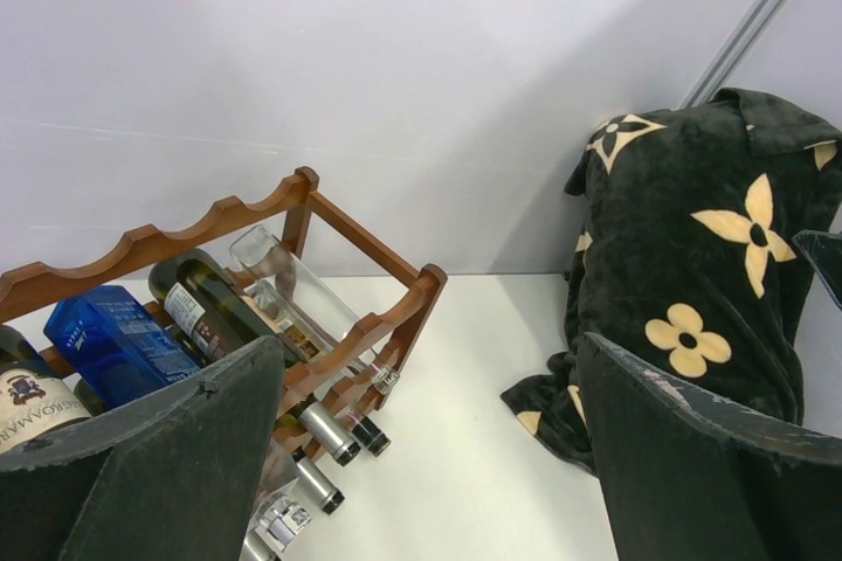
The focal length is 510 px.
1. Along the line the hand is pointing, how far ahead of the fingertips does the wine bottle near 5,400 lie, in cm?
9.0 centimetres
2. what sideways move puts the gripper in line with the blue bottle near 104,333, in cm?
left by 28.6 centimetres
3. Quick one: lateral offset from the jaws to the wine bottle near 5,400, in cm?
left by 31.8 centimetres
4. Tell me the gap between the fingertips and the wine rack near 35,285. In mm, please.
387 millimetres
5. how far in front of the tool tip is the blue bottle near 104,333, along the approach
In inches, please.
6.5 inches
